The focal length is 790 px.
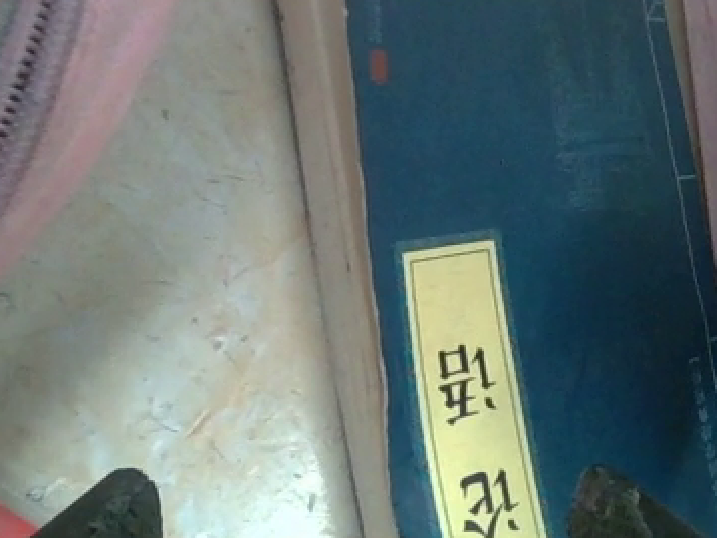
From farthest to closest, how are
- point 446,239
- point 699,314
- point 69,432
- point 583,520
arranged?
point 699,314, point 446,239, point 69,432, point 583,520

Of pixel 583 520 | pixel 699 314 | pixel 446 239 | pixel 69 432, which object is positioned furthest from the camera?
pixel 699 314

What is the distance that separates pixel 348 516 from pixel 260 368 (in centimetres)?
3.9

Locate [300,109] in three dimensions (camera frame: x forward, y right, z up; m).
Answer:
(0.176, -0.013, 0.036)

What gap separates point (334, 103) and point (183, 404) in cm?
7.1

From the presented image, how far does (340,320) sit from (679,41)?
16.2 centimetres

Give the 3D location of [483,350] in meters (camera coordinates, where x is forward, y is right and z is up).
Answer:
(0.188, 0.029, -0.019)

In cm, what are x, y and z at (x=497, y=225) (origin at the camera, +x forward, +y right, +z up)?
(19.4, 3.4, 1.1)

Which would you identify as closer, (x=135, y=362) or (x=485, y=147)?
(x=135, y=362)

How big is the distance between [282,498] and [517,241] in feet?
0.276

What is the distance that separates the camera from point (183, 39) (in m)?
0.167

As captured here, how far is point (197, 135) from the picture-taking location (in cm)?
16.6

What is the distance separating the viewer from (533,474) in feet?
0.630

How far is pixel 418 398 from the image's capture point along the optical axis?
0.176 m

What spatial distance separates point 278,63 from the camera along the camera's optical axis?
0.179 m

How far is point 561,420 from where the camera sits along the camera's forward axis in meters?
0.199

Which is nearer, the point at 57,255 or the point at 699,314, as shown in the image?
the point at 57,255

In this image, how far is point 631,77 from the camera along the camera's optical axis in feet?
0.756

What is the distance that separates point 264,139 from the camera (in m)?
0.174

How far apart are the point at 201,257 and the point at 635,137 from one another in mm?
135

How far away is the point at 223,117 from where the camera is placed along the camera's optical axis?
0.557 feet

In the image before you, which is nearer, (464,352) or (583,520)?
(583,520)

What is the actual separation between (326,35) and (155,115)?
41mm
